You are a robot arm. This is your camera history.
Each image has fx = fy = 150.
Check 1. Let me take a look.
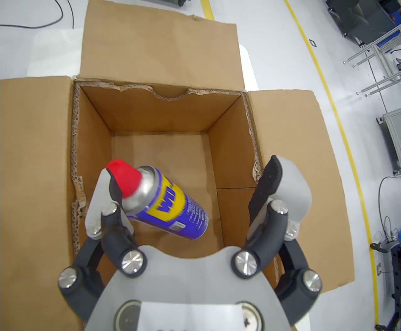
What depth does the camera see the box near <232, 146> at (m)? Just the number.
0.265

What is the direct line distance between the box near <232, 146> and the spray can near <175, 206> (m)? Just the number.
0.146

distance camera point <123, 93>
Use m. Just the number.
0.195

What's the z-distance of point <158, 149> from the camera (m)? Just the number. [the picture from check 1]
0.325

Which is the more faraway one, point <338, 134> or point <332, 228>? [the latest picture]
point <338, 134>

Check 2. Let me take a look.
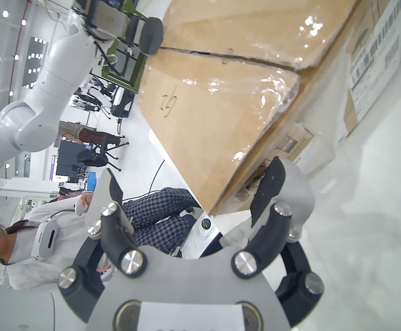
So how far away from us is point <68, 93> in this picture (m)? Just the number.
0.350

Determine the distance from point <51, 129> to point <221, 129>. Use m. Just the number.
0.466

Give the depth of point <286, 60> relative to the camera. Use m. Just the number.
0.085

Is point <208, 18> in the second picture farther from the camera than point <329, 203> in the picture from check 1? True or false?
False.

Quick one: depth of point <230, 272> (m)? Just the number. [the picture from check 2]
0.054

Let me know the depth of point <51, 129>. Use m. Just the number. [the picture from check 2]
0.369

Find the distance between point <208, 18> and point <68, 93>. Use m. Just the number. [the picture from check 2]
0.376

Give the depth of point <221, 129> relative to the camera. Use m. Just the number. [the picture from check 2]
0.124

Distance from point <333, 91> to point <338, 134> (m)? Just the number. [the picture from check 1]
0.608

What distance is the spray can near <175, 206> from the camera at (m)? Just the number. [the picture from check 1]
0.179

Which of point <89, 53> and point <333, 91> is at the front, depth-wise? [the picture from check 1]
point <89, 53>

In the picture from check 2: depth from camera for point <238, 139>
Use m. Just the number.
0.109

